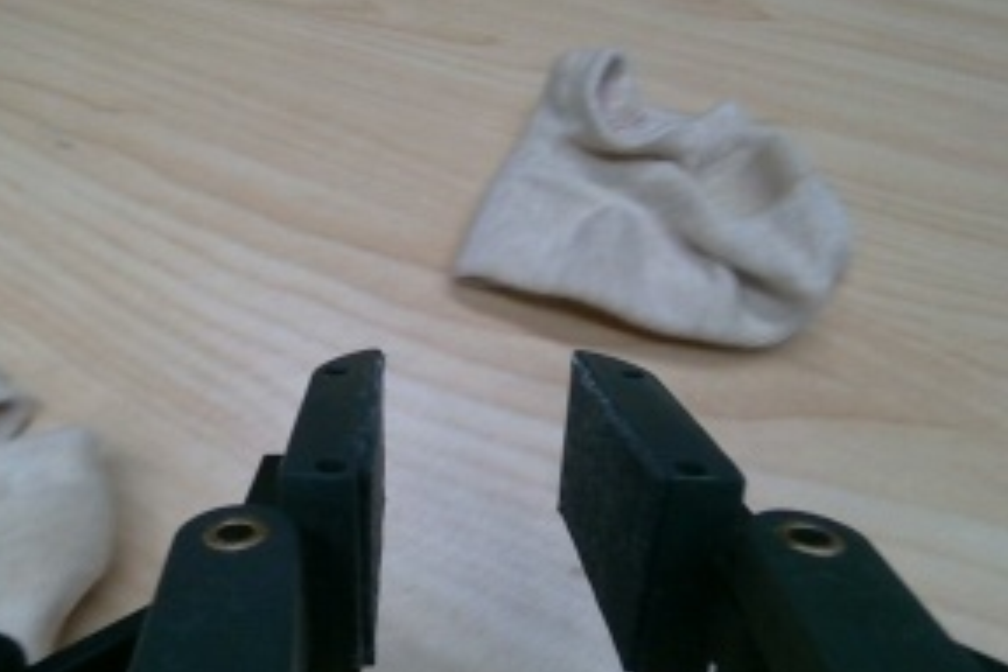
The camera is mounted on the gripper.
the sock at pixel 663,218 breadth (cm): 8
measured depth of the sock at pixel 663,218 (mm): 189
